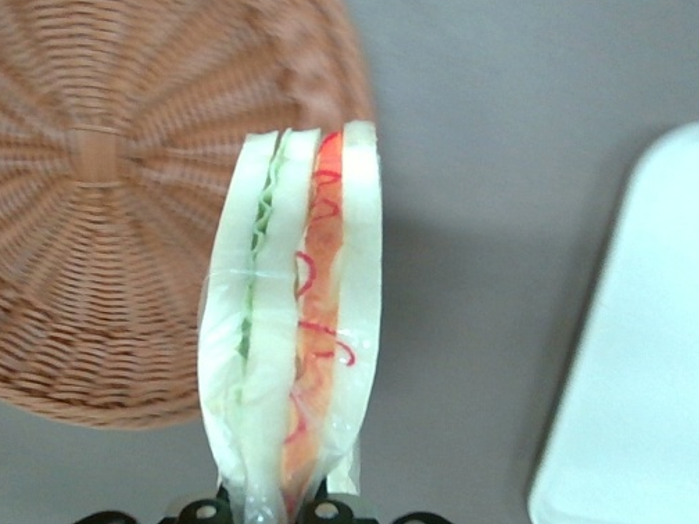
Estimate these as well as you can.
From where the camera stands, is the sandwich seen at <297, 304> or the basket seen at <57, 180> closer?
the sandwich

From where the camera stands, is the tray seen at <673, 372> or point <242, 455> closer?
point <242, 455>

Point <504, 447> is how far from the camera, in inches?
13.5 inches

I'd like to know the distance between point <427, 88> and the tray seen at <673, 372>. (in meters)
0.219 meters

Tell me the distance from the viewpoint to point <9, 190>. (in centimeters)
30.2 centimeters

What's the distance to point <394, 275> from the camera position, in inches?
12.5 inches

